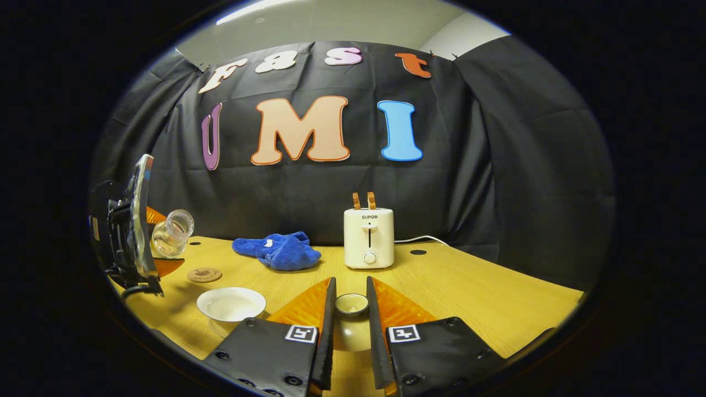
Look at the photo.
how far between the teacup lid located at (351,304) and point (371,138)
=> 0.671 metres
How far back from the lens is the teacup lid located at (351,304)?
=> 0.107 metres
How far away from the viewer does point (392,112) sit?
=> 0.655 metres
Which sits in front relative to the camera, point (382,251) or point (371,138)?
=> Point (382,251)
